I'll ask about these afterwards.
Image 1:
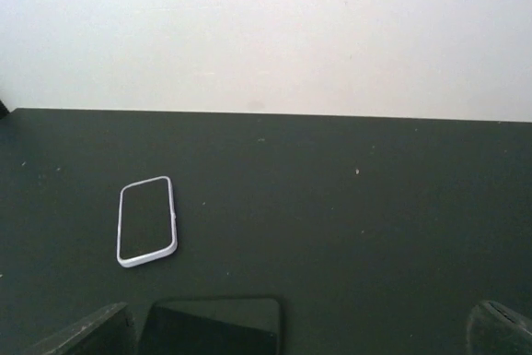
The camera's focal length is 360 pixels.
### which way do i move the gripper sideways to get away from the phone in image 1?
Right

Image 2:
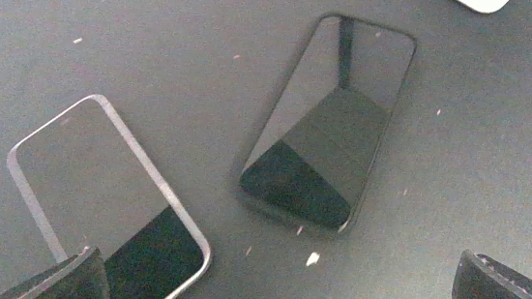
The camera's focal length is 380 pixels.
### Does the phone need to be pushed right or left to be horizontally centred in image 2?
Right

